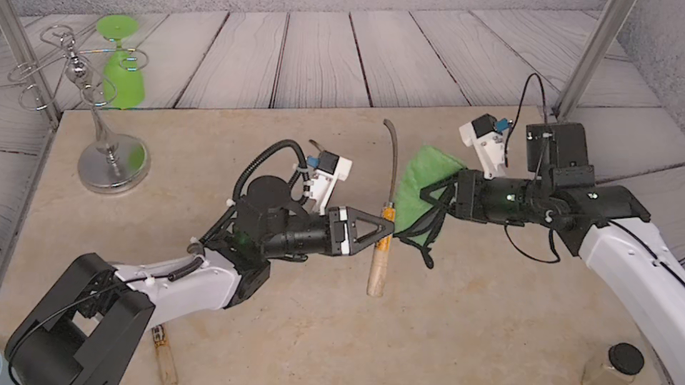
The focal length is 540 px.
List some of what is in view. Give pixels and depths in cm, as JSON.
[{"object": "chrome glass rack stand", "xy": [117, 165], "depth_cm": 113.5}]
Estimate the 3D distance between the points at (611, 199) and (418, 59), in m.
0.65
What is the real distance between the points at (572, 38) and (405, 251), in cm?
68.3
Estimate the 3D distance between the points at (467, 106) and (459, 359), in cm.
61.6
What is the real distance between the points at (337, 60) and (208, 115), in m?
0.32
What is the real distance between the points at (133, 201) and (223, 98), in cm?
32.2
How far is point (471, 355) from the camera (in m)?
0.88
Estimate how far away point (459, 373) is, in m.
0.86
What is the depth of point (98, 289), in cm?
52.7
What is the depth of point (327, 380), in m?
0.86
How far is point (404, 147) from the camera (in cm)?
80.4
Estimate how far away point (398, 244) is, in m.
0.79
